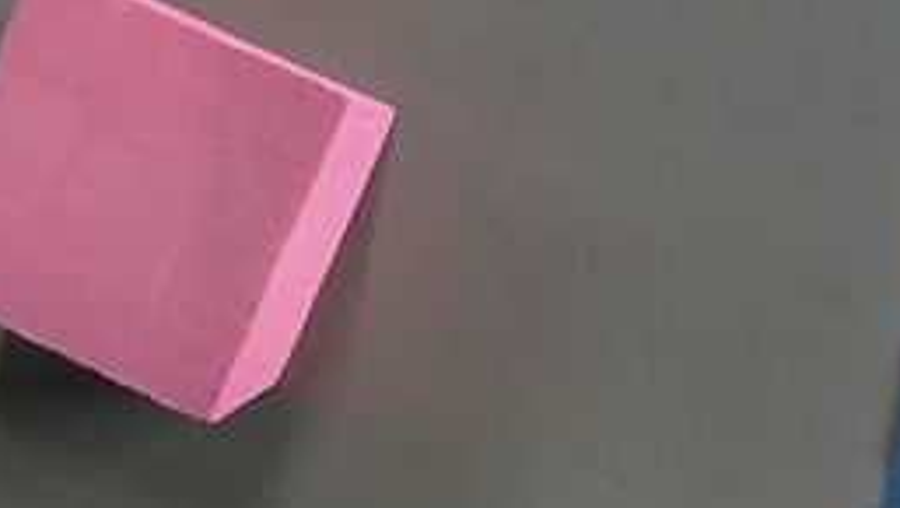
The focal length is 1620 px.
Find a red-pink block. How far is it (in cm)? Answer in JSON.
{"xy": [148, 197], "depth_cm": 27.5}
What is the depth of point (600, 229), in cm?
33.1
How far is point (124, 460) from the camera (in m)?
0.34
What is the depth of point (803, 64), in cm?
32.7
